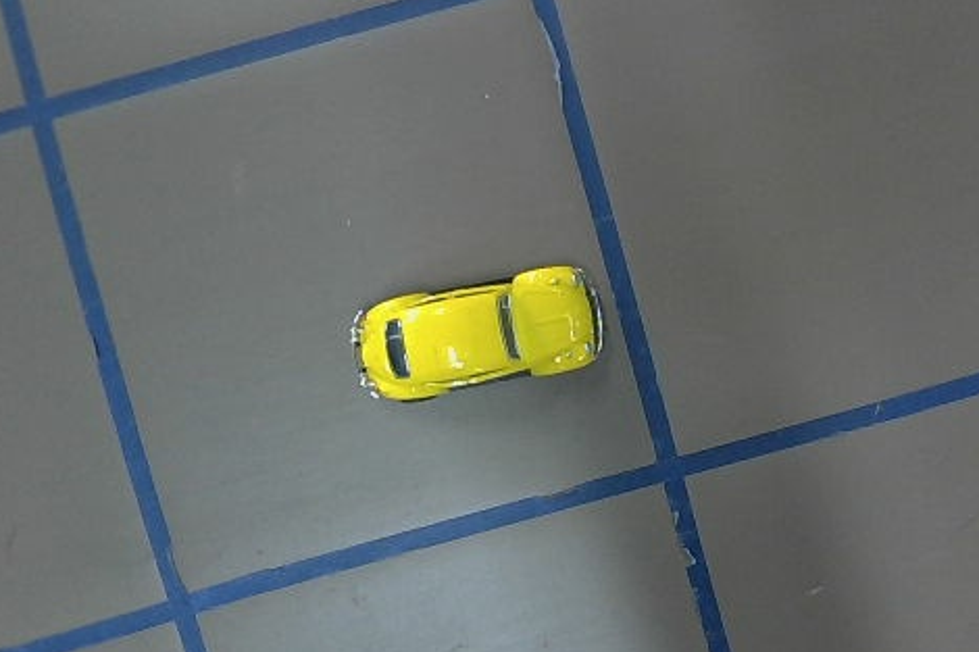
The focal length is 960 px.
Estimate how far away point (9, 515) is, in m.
0.460
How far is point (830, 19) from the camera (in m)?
0.450
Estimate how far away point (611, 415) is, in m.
0.460
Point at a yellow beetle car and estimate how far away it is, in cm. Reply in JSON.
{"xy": [423, 344], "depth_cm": 42.3}
